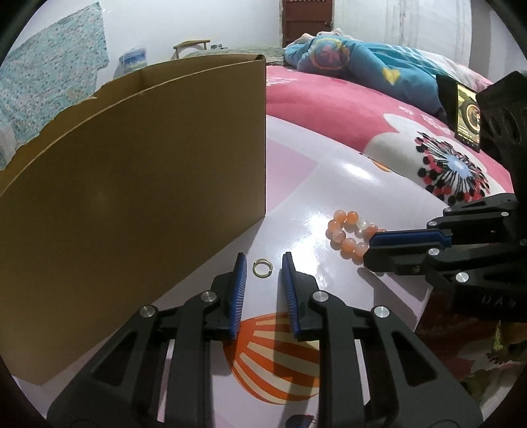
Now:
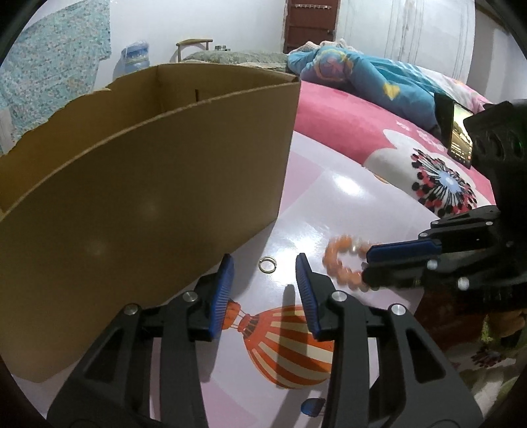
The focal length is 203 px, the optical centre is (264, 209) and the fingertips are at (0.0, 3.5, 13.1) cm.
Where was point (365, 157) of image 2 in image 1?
[365, 144]
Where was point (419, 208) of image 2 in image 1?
[427, 196]
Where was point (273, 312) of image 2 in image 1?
[258, 320]
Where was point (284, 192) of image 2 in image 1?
[269, 186]
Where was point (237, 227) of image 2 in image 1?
[223, 225]
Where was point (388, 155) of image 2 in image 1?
[390, 140]
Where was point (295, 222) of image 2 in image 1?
[288, 219]
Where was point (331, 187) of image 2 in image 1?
[327, 178]
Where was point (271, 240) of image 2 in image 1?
[261, 240]
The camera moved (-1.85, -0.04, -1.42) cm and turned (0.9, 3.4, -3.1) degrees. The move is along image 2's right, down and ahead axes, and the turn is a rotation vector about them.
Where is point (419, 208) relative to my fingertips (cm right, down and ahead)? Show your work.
In image 1: (427, 196)
Lens distortion: too large to triangulate
Estimated depth ≈ 17.0 cm
Right of the camera ≈ 16.5 cm
Down from the camera ≈ -0.2 cm
Offset = (right, down, depth) − fingertips = (16.5, -0.2, 17.0) − (0.0, 3.5, 13.1) = (16.5, -3.7, 3.9) cm
Between the fingers? no
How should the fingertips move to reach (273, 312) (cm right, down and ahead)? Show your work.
In image 1: (258, 320)
Lens distortion: too large to triangulate
Estimated depth ≈ 12.0 cm
Right of the camera ≈ 0.6 cm
Down from the camera ≈ 6.7 cm
Offset = (right, down, depth) − fingertips = (0.6, 6.7, 12.0) − (0.0, 3.5, 13.1) = (0.6, 3.2, -1.1) cm
Between the fingers? no
